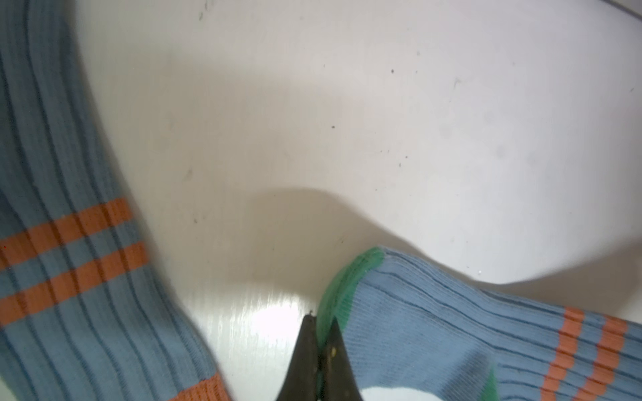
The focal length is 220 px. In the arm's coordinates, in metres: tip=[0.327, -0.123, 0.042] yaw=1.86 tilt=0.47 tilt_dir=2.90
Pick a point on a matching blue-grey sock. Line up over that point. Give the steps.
Matching blue-grey sock: at (69, 208)
Spot straight below the gripper: (307, 293)
Gap right in the image: about -0.102 m
Gap up in the image: about 0.048 m
Image right, in the arm's axes = (cos(yaw), sin(yaw)) = (cos(1.86), sin(1.86)) = (-0.285, 0.958)
Image up, in the arm's axes = (-sin(yaw), cos(yaw)) = (-0.958, -0.285)
Move = gap right * image right + gap up * image up = -0.102 * (-0.285, 0.958) + 0.048 * (-0.958, -0.285) = (-0.017, -0.111) m
New position = tip + move = (0.327, -0.123) + (-0.017, -0.111) = (0.310, -0.234) m
Distance to move = sqrt((-0.017)^2 + (-0.111)^2) = 0.112 m
Lined up before the move (within 0.02 m)? 0.112 >= 0.02, so no
